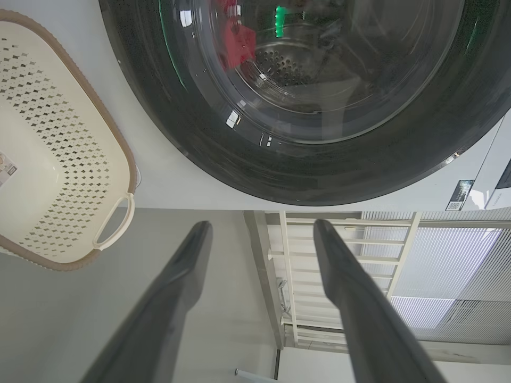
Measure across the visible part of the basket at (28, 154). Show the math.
Real span ≈ 27.9 cm
Edges: (28, 18), (28, 259)
Span in pixels = 259 - 18 = 241 px
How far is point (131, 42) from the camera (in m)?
0.30
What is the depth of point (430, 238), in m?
1.71
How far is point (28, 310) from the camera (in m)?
0.41
